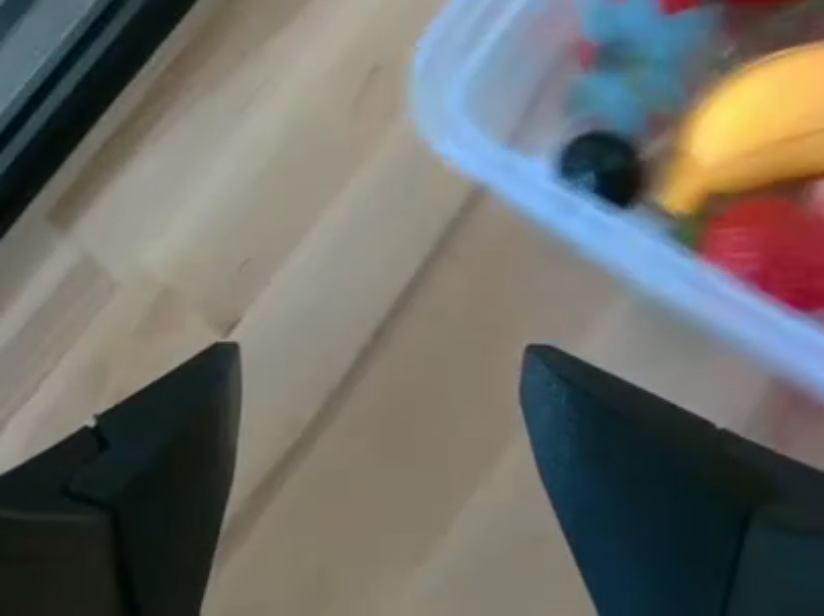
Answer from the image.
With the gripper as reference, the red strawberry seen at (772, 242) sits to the right.
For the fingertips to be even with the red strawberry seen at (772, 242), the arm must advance 5.4cm.
